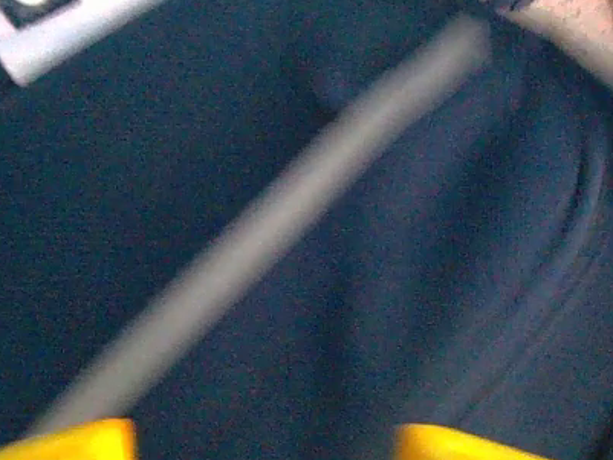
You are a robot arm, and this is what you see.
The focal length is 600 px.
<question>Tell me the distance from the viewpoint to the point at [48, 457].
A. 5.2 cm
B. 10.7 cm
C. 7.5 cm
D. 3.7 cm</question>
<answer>C. 7.5 cm</answer>
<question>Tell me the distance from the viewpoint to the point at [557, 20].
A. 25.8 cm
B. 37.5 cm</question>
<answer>B. 37.5 cm</answer>
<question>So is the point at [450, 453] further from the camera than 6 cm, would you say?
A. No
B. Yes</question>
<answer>B. Yes</answer>
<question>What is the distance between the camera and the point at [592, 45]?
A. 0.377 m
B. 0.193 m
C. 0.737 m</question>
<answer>A. 0.377 m</answer>
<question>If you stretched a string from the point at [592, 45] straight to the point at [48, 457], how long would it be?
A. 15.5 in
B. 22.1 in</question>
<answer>A. 15.5 in</answer>
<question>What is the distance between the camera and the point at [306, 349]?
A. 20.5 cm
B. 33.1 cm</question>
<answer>A. 20.5 cm</answer>
